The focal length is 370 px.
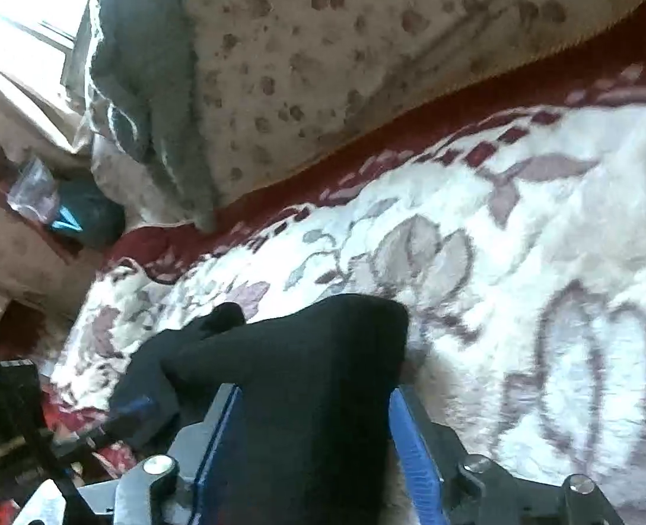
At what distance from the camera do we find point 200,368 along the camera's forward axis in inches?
8.77

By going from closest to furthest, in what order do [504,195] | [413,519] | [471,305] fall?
1. [413,519]
2. [471,305]
3. [504,195]

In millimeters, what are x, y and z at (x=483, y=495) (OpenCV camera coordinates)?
(35, 48, 61)

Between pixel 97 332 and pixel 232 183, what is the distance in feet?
1.433

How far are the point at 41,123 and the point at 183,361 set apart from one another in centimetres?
114.6

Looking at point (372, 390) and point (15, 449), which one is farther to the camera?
point (15, 449)

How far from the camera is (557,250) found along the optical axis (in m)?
0.147

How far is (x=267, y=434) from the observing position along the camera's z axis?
159 millimetres

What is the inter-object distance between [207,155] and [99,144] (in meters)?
0.521

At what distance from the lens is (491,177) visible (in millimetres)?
214

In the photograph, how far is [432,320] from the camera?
17.7 centimetres

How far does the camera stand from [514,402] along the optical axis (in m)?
0.124

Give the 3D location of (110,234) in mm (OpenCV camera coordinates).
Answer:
(-780, -119, 1193)

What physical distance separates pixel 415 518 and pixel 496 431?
5.0 centimetres

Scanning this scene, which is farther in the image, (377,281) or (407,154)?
(407,154)

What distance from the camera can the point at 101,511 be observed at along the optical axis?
0.183 feet

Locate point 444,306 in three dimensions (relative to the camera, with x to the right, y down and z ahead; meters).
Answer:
(0.061, 0.021, 0.177)

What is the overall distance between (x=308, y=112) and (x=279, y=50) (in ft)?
0.319

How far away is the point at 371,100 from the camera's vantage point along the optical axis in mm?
388

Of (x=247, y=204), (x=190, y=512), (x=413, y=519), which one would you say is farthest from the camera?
(x=247, y=204)

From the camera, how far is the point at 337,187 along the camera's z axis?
0.383 meters

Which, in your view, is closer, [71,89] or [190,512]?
[190,512]

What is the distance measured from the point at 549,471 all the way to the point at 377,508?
7.6cm
